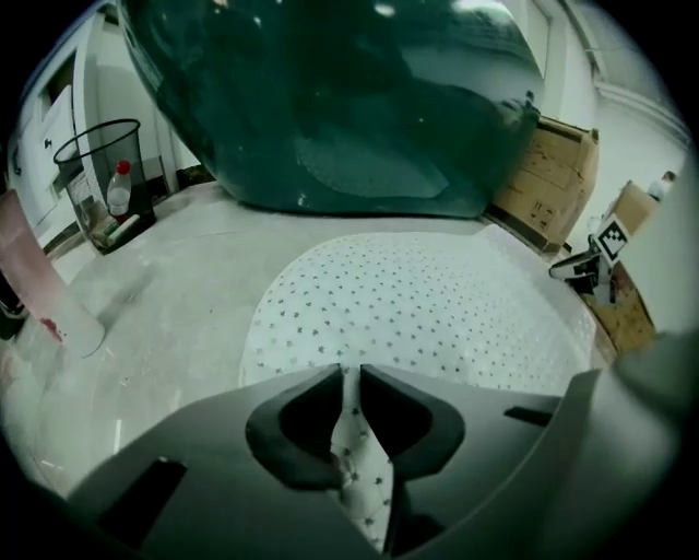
I want to know how far pixel [320, 161] is from the camera. Use centimeters.
Answer:
Around 21.9 centimetres.
I want to know how far pixel [413, 193] is from the camera. Use centimeters.
Answer:
Around 31.6 centimetres.
I want to know how far pixel [416, 283] is from the camera. Use centimeters.
Answer:
Around 15.2 centimetres.
